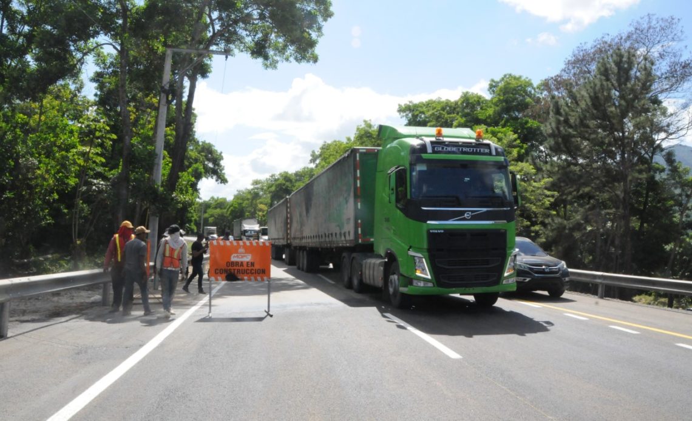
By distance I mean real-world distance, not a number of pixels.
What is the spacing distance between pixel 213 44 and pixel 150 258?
11.3 metres

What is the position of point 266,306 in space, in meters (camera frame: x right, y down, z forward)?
(-1.76, 2.14, 13.13)

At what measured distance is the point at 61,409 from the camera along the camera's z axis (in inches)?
203

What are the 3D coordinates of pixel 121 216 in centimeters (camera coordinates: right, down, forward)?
(-754, 19, 1984)

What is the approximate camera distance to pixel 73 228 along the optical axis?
26.3 meters

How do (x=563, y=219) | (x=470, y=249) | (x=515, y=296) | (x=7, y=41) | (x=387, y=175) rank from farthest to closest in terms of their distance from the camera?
(x=563, y=219) → (x=7, y=41) → (x=515, y=296) → (x=387, y=175) → (x=470, y=249)

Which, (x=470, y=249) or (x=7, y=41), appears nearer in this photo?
(x=470, y=249)

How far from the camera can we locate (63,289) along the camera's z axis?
35.9 feet

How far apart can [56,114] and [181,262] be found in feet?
62.5

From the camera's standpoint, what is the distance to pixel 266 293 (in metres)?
16.8

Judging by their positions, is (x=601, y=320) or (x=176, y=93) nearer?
(x=601, y=320)

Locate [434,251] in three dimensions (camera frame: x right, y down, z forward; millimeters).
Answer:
(1588, 736, 10633)

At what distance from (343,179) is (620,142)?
20.2 meters

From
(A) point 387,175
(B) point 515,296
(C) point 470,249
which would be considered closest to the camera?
(C) point 470,249

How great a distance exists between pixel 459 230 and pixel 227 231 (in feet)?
57.9

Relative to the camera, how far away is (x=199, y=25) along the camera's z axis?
75.5 ft

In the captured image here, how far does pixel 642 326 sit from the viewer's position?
412 inches

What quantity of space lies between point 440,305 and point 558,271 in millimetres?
4102

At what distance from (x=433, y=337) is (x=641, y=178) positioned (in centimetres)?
2570

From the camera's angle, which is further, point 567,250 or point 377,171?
point 567,250

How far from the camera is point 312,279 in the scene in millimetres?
21422

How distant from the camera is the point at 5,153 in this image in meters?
21.8

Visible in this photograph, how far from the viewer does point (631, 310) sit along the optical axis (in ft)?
43.7
